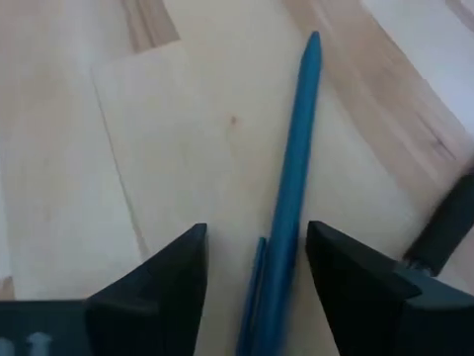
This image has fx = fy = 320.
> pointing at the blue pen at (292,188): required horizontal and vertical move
11mm right, 17mm up
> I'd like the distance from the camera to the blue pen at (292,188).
About 106mm
